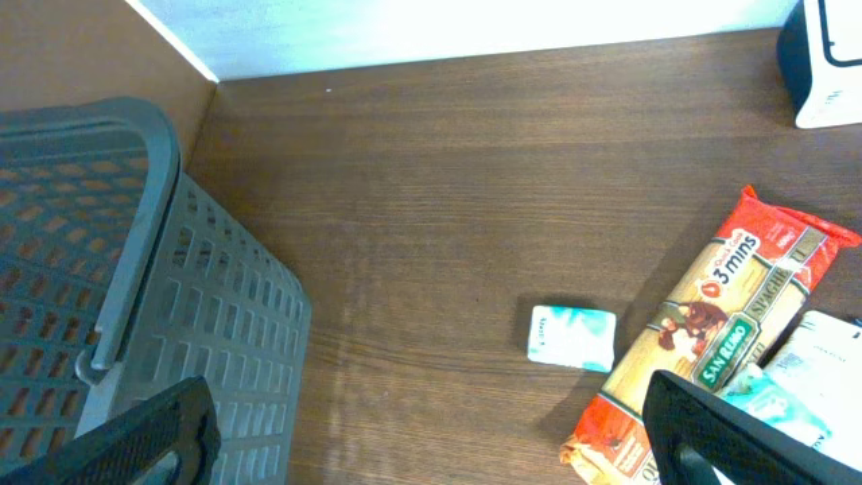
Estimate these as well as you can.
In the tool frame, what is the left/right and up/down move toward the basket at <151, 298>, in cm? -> The gripper should go 15.7 cm left and 6.2 cm down.
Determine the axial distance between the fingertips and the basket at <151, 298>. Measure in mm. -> 133 mm or so.
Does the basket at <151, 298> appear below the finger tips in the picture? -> No.
